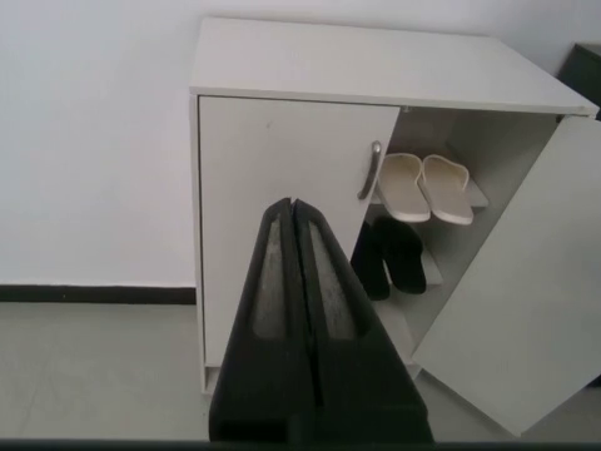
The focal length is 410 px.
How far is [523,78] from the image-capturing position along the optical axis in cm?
58.3

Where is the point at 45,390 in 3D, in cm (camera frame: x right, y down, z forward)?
(-57.5, 37.2, 86.5)

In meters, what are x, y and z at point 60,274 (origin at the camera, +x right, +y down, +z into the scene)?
(-0.591, 0.121, 0.954)

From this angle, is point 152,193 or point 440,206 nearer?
point 440,206

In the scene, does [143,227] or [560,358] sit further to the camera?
[143,227]

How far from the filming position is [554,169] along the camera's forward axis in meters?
0.59

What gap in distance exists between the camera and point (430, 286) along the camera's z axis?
87.0 cm

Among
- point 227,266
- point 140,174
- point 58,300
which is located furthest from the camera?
point 58,300

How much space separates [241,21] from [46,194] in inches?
20.80

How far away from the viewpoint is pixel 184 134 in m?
0.76

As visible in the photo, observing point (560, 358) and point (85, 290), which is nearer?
point (560, 358)

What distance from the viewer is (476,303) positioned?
0.77 meters

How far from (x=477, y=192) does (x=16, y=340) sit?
3.479 feet

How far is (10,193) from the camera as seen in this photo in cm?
78.9

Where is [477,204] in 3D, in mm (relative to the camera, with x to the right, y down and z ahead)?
(292, -34, 717)

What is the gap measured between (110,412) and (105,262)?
33.9 cm

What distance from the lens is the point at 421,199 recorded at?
2.192ft

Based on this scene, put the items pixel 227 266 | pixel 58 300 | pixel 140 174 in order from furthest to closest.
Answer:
pixel 58 300 > pixel 140 174 > pixel 227 266

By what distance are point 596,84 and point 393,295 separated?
22.54 inches

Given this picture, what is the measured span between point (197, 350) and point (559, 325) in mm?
744

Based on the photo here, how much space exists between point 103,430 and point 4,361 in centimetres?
30.2

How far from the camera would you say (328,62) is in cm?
53.7

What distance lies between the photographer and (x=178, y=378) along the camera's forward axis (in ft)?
3.07
